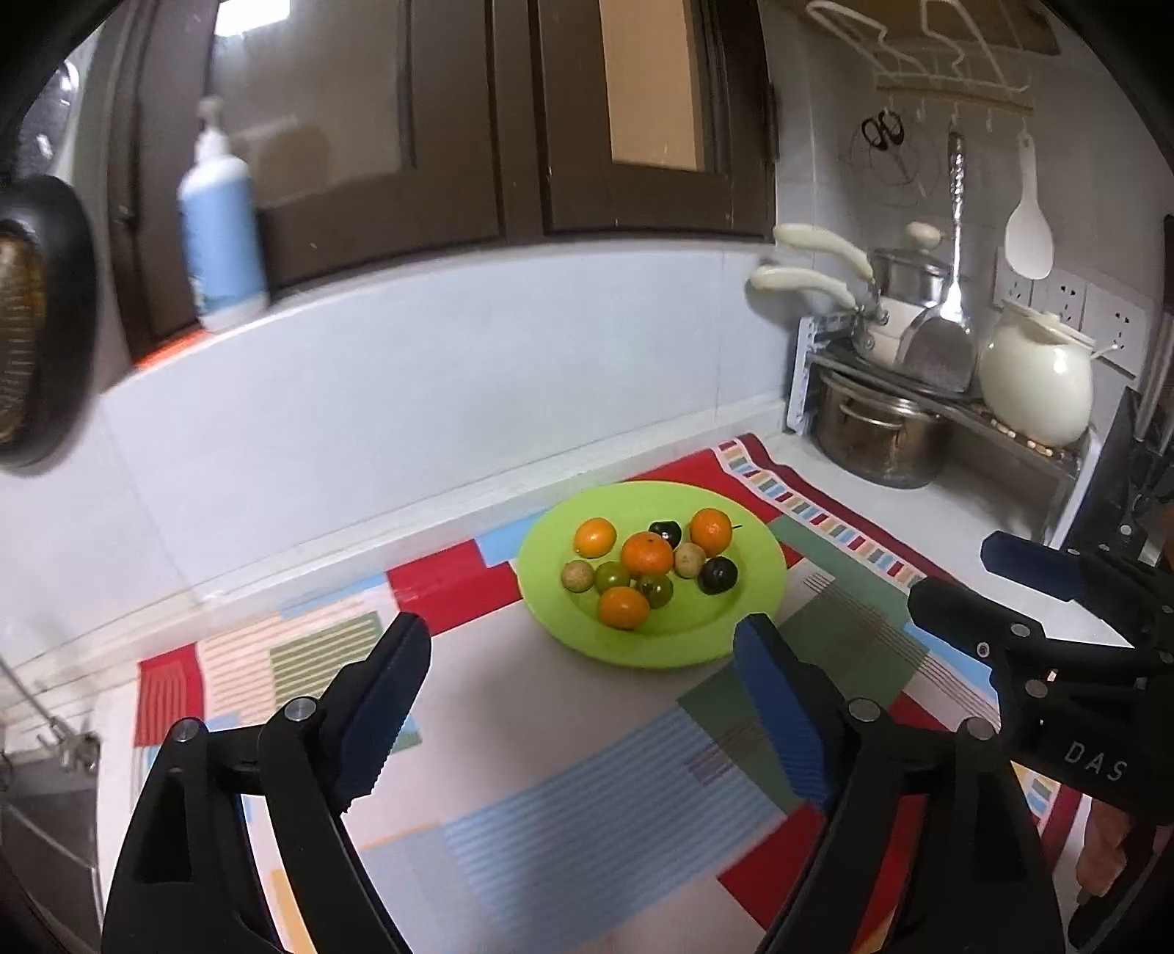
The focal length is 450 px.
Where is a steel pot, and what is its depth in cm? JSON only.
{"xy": [878, 435], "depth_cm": 42.7}
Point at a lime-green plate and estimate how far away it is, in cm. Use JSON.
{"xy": [690, 630], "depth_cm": 30.5}
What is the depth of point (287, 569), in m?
0.322
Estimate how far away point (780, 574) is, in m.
0.327
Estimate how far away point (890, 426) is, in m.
0.386
